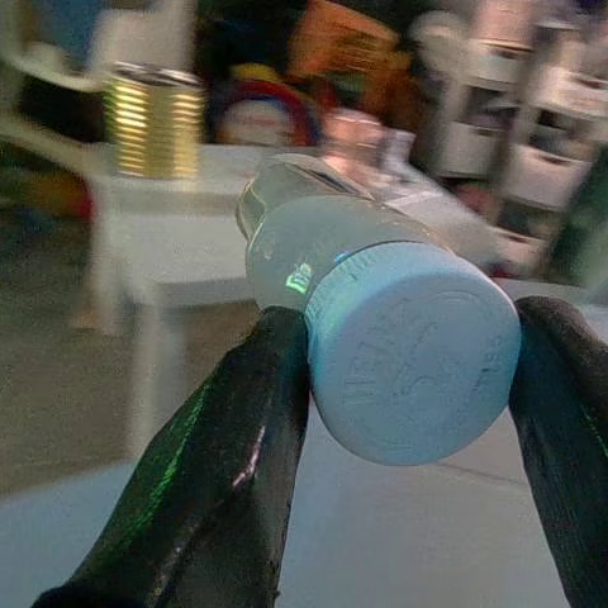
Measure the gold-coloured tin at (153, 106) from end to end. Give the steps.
Physical size ≈ 19.5 cm
Edges: (149, 177), (156, 67)
Apparent size = √((156 − 149)² + (177 − 67)²) = 110 px
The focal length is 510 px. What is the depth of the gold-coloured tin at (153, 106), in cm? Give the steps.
Distance from the camera = focal length × physical size / apparent size = 510 × 19.5 / 110 = 90.4 cm
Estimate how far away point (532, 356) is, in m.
0.088
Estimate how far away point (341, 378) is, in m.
0.086
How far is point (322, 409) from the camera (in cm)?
8.8
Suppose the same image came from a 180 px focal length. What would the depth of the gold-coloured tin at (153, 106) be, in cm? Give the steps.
Distance from the camera = focal length × physical size / apparent size = 180 × 19.5 / 110 = 31.9 cm
